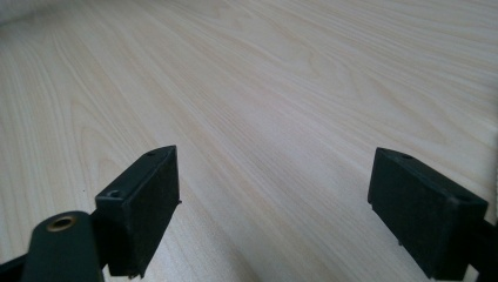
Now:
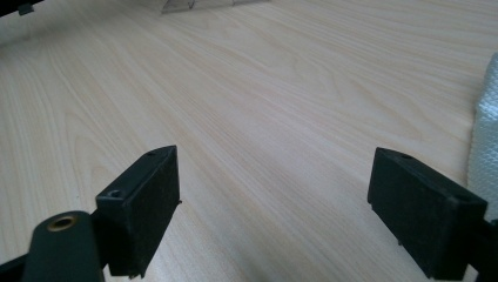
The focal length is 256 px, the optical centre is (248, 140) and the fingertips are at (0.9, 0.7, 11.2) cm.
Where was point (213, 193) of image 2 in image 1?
[225, 191]
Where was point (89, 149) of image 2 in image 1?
[96, 141]
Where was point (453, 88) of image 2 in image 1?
[480, 90]
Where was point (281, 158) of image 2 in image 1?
[297, 157]
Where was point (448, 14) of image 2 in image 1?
[473, 11]
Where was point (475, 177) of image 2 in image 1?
out of view
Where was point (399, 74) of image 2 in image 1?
[422, 74]
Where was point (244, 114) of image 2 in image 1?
[258, 110]
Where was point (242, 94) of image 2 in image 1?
[256, 89]
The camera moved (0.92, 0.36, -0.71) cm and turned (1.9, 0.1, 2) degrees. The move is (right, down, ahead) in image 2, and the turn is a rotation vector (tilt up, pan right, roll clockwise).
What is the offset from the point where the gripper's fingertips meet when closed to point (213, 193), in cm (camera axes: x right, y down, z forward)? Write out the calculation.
In image 1: (225, 191)
Lens distortion: small, but there's too little parallax to triangulate reliably
Depth ≈ 15.6 cm
Right of the camera = (x − centre x) × depth ÷ focal length = (213 − 248) × 15.6 ÷ 256 = -2.1 cm
Down from the camera = (y − centre y) × depth ÷ focal length = (193 − 140) × 15.6 ÷ 256 = 3.2 cm
From the fingertips = (right, down, depth) − fingertips = (-2.1, 3.2, 15.6) − (0.9, 0.7, 11.2) = (-3.0, 2.5, 4.4) cm
Between the fingers? no
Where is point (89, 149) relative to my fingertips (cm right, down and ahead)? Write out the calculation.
In image 1: (96, 141)
Lens distortion: small
Corrected for the turn = (96, 141) rotated by (-1.9, -0.1, -2) degrees = (96, 155)
Shift in x = 96 − 89 = 7 px, too small to triangulate
Depth ≈ 19.6 cm
Right of the camera = (x − centre x) × depth ÷ focal length = (89 − 248) × 19.6 ÷ 256 = -12.2 cm
Down from the camera = (y − centre y) × depth ÷ focal length = (149 − 140) × 19.6 ÷ 256 = 0.7 cm
From the fingertips = (right, down, depth) − fingertips = (-12.2, 0.7, 19.6) − (0.9, 0.7, 11.2) = (-13.1, 0.0, 8.4) cm
Between the fingers? no
